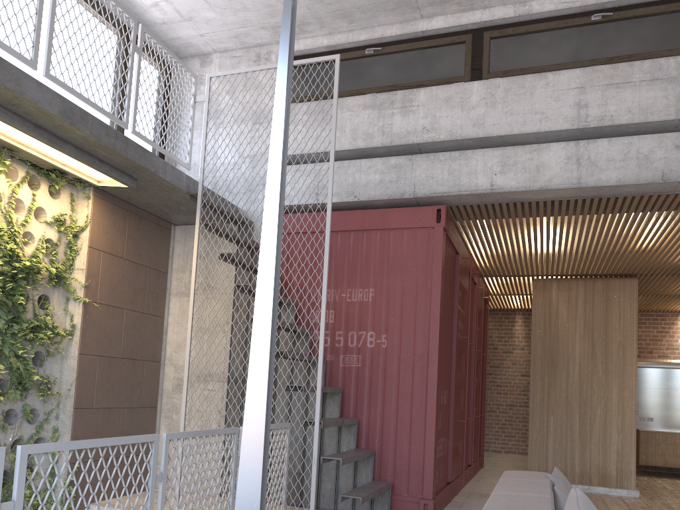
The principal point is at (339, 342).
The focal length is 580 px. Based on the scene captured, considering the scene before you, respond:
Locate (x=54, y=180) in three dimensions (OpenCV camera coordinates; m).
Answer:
(-2.57, -1.46, 5.24)

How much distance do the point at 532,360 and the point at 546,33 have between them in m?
4.80

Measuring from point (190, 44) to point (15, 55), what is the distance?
334 cm

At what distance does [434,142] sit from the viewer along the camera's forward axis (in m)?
5.81

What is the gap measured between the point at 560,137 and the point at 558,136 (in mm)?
36

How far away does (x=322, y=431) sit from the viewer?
5878 mm

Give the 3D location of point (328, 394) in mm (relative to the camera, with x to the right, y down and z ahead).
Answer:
(-118, 528, 5913)

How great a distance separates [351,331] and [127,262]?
94.4 inches

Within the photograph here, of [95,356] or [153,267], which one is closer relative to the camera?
[95,356]

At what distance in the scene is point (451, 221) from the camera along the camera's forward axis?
624cm

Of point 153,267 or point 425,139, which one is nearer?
point 425,139

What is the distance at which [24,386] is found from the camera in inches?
193

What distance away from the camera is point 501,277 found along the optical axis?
31.0 feet

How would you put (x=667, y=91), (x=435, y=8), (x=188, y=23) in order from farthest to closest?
(x=188, y=23) → (x=435, y=8) → (x=667, y=91)

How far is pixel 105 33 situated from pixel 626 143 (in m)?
5.14

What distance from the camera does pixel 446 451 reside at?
6478 millimetres

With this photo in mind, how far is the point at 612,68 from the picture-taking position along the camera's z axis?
5292 millimetres

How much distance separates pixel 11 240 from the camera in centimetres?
484

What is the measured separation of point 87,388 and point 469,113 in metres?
4.51

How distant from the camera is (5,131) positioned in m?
4.34

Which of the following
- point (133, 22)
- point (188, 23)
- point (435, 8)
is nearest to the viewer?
point (133, 22)

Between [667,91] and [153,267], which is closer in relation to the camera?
[667,91]

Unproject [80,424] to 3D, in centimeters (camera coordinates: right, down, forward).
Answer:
(-240, 76, 540)
